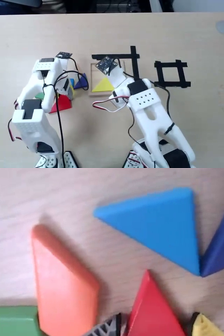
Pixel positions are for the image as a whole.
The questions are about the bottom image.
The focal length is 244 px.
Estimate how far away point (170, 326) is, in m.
0.114
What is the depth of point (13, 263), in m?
0.098
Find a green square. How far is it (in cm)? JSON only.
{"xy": [1, 335], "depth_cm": 11.1}
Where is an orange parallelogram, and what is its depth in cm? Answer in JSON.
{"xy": [64, 290], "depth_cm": 9.9}
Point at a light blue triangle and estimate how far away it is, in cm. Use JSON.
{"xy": [157, 222], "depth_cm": 8.4}
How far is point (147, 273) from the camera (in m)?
0.101
